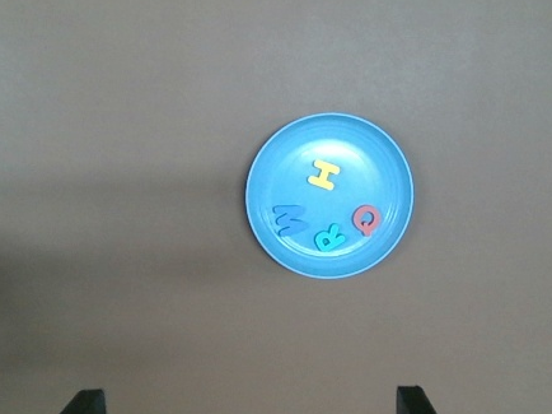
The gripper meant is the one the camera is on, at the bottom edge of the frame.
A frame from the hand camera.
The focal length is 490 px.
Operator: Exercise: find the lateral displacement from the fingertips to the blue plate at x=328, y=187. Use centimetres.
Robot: 6.8 centimeters to the right.
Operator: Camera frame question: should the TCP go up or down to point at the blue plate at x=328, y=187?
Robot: Up.
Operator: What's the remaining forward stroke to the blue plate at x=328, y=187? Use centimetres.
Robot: 43.7 centimeters.
